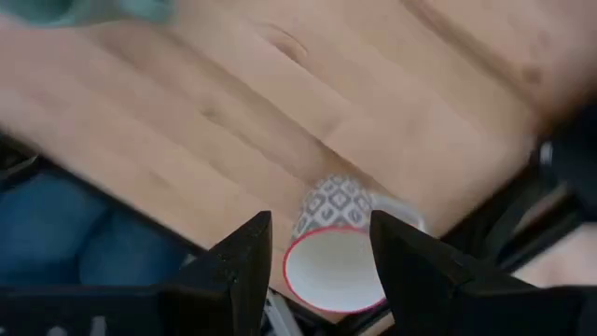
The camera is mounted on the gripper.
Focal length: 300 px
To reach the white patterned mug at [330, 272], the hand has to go right.
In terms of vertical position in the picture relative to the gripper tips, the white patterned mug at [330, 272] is further down.
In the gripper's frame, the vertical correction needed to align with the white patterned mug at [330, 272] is 89mm down.
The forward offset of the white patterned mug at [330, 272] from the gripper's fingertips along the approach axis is 79mm.
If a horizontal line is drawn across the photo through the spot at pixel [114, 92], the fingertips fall below it.
